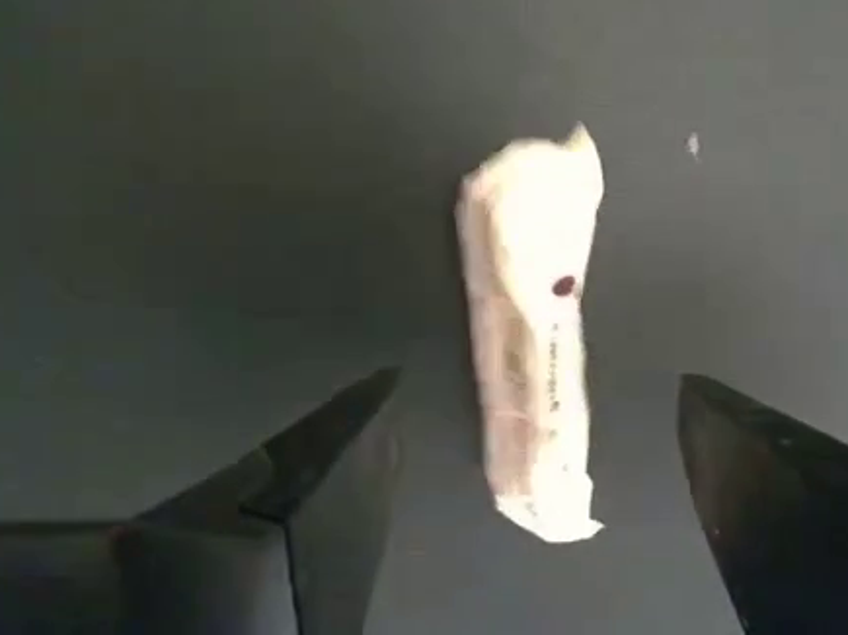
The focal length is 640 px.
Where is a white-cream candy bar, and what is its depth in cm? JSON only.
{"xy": [535, 341], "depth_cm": 11.8}
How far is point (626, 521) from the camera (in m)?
0.139
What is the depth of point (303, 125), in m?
0.119
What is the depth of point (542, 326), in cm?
11.8
